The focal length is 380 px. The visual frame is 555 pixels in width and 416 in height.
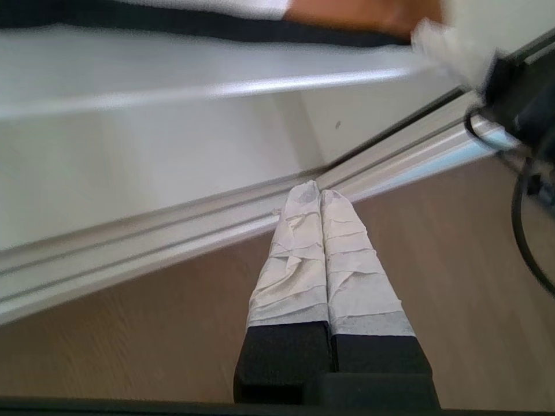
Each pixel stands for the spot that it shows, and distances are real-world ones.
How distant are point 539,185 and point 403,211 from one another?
2.484 feet

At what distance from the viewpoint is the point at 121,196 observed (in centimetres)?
73.2

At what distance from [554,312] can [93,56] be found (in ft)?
6.077

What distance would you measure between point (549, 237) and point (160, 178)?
162.0 centimetres

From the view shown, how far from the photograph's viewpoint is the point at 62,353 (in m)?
0.665

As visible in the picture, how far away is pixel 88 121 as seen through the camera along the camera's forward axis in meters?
0.739

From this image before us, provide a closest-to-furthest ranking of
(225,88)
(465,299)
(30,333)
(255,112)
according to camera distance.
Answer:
(225,88)
(30,333)
(255,112)
(465,299)

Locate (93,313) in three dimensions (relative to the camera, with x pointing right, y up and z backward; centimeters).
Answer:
(-35.0, -20.1, -71.2)

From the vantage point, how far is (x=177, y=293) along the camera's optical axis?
0.799 m

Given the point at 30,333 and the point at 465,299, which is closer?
the point at 30,333

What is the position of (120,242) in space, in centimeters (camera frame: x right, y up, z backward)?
(-29.6, -6.5, -70.8)

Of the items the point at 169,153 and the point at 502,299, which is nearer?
the point at 169,153

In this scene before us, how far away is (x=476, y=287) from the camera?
130.7 cm

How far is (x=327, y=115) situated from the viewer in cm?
88.1

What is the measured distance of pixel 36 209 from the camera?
65.4 cm

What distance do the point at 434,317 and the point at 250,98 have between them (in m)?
0.864

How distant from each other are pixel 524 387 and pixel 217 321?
118.1cm

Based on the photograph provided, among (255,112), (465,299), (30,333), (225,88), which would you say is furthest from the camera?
(465,299)

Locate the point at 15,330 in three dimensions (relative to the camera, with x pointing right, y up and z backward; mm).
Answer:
(-453, -211, -643)

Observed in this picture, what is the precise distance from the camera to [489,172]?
1516 millimetres

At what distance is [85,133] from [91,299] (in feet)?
1.058

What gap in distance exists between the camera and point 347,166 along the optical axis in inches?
32.14
